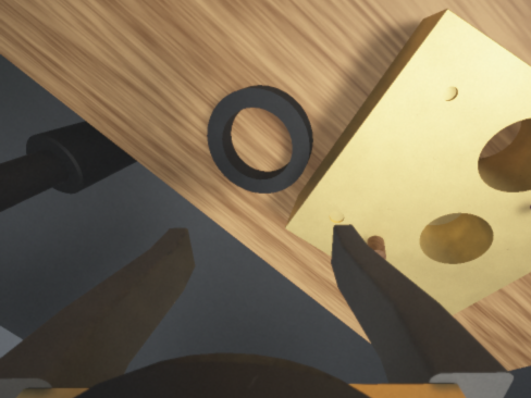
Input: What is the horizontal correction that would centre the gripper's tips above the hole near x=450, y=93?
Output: 10.5 cm
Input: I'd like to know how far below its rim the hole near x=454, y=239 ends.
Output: 6.1 cm
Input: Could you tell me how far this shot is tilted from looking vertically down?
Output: 34°
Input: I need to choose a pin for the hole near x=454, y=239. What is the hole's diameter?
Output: 5.3 cm
